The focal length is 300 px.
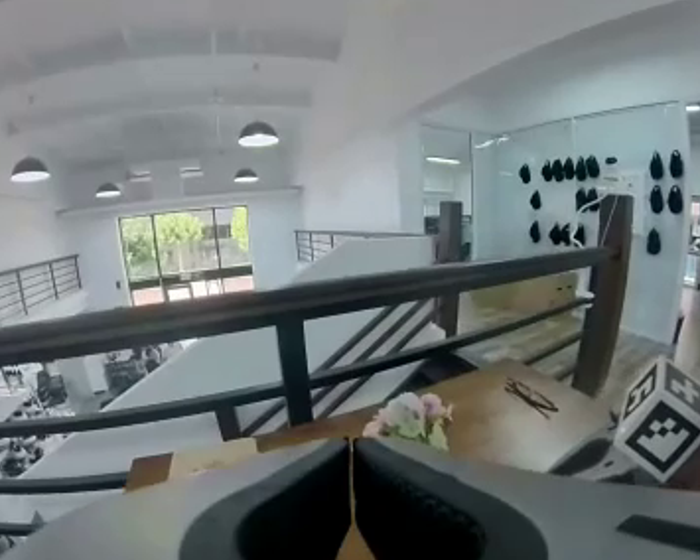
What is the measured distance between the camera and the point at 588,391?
56.33 inches

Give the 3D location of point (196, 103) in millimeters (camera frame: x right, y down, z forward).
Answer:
(-2507, -2938, 4211)

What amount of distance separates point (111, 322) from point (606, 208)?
2.004 meters

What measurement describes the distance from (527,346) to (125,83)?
6.119 meters

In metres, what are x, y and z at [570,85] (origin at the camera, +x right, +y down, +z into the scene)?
(2.447, -2.188, 2.565)

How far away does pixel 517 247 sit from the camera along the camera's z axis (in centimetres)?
391.2

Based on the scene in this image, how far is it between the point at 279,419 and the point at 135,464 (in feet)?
6.194

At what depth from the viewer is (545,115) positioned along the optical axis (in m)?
3.105

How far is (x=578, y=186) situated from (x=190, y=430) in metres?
4.577

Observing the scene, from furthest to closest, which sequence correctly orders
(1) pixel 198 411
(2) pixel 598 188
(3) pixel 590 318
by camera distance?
(2) pixel 598 188 → (3) pixel 590 318 → (1) pixel 198 411

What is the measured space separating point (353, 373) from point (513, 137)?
436.6cm

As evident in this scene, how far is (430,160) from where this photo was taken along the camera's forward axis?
12.893ft

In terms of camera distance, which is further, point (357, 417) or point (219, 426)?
point (219, 426)

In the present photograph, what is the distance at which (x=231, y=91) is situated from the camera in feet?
13.801

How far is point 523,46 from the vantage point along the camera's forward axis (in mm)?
1509

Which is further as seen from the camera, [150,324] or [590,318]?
[590,318]

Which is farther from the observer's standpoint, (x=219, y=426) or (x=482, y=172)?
(x=482, y=172)

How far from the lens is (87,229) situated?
4.896 metres

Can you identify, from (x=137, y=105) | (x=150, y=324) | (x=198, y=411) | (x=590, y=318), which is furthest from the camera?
(x=137, y=105)

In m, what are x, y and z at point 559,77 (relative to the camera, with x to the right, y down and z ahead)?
(2.328, -2.286, 2.599)

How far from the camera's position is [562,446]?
1.510 ft

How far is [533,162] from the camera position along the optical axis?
3495mm

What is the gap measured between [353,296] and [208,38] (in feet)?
13.925
